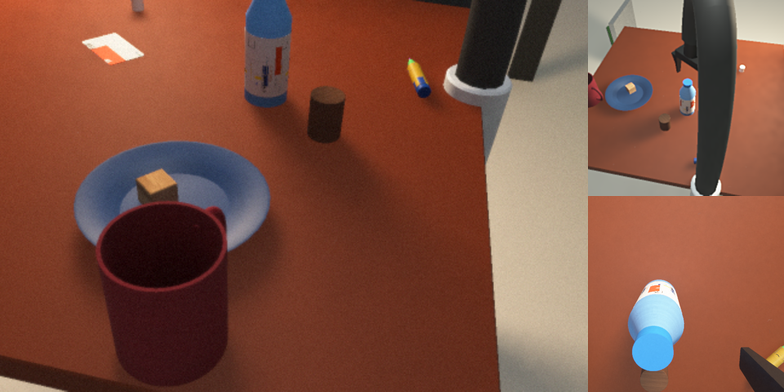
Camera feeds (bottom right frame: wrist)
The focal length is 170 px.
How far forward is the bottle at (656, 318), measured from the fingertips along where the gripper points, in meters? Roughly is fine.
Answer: About 0.04 m.
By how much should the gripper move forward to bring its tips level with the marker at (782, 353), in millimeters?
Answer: About 155 mm.
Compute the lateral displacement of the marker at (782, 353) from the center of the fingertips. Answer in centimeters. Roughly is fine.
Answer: 19 cm to the right.
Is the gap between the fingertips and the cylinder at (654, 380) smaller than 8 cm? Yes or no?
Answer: No.
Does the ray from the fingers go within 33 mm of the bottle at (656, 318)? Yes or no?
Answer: Yes.
